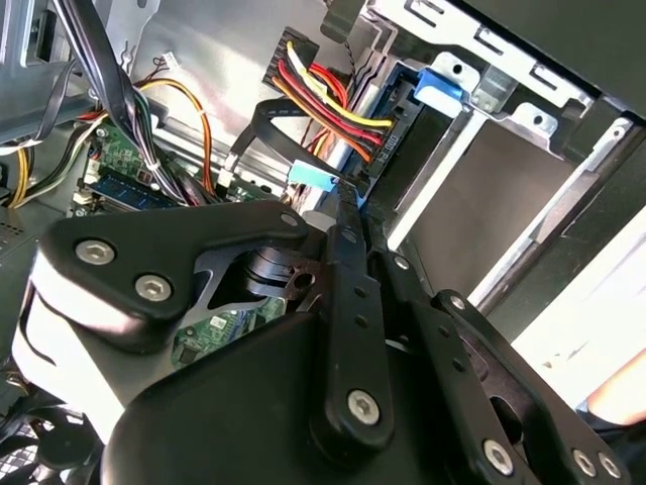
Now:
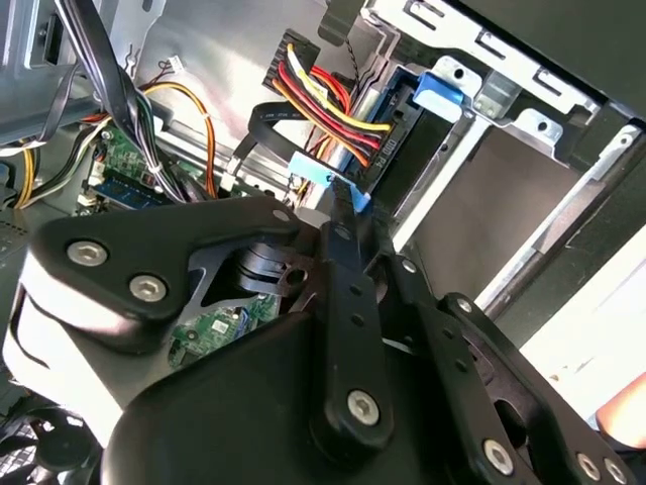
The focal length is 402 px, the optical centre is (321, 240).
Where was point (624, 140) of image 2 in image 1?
[616, 133]
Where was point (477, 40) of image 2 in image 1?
[476, 37]
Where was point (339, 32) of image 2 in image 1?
[342, 30]
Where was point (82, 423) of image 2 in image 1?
[83, 422]
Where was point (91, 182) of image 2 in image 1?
[87, 180]
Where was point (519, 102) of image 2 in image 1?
[515, 96]
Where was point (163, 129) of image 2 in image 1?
[158, 126]
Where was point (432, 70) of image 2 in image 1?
[431, 66]
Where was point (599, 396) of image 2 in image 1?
[590, 382]
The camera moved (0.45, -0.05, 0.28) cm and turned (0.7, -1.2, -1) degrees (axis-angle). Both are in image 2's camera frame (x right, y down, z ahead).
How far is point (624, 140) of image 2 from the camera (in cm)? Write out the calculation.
Match in image 1: (616, 133)
Lens distortion: small
Corrected for the turn = (616, 133) rotated by (-0.7, 1.2, 1) degrees = (630, 142)
Parallax in x = 630 - 624 = 6 px, too small to triangulate
Depth by eye ≈ 13.1 cm
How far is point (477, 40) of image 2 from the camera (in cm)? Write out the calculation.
Match in image 1: (476, 37)
Lens distortion: small
Corrected for the turn = (476, 37) rotated by (-0.7, 1.2, 1) degrees = (488, 44)
Parallax in x = 488 - 477 = 11 px
Pixels from centre = 488 - 321 = 167 px
Depth = (focal length × move right - pixels from centre × move ahead) / parallax = (402 × 0.45 - 167 × 0.28) / 11 = (180.9 - 46.76) / 11 = 134.14 / 11 = 12.2 cm
